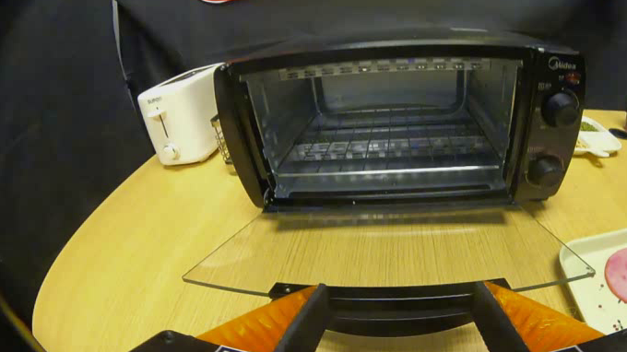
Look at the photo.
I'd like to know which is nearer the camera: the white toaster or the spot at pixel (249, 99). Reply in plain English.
Between the white toaster and the spot at pixel (249, 99), the one more in the foreground is the spot at pixel (249, 99).
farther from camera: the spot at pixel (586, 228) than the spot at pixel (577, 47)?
no
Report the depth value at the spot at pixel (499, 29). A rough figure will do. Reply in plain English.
The camera is separated from the spot at pixel (499, 29) by 47 cm.
